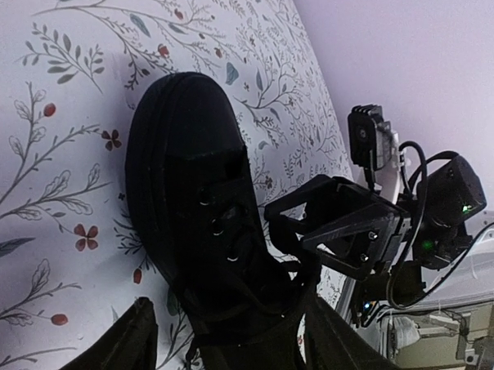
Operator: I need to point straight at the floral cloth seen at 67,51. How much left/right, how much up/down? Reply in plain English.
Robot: Shift 90 millimetres to the left and 92 millimetres up.
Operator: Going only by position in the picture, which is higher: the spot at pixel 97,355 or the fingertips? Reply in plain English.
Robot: In the picture, the fingertips appear higher than the spot at pixel 97,355.
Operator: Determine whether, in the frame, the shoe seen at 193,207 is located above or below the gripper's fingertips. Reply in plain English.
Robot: The shoe seen at 193,207 appears above the gripper's fingertips in the frame.
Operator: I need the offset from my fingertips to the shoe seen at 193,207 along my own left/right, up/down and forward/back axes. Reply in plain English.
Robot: It needs 18 millimetres to the left, 16 millimetres up and 47 millimetres forward.
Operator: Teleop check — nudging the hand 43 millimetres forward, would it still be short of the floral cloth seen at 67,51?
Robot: yes
